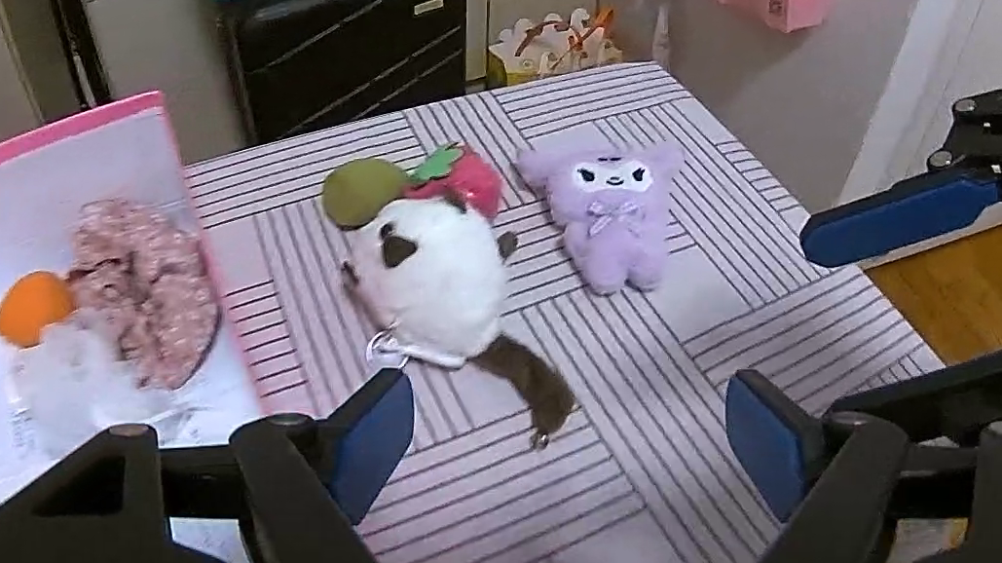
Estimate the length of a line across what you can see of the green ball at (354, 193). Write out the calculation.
Actual size ≈ 4.9 cm
Edge pixels: (327, 215), (391, 164)
Size in the image = √((391 - 327)² + (215 - 164)²) = 82 px
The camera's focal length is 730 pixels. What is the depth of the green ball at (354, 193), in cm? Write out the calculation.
Depth = focal length · actual size / size in the image = 730 · 4.9 / 82 = 43.6 cm
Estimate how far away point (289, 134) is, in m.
0.966
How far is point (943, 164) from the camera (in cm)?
18.3
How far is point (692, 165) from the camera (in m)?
0.500
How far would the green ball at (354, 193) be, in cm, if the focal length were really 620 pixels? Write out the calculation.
Depth = focal length · actual size / size in the image = 620 · 4.9 / 82 = 37.0 cm
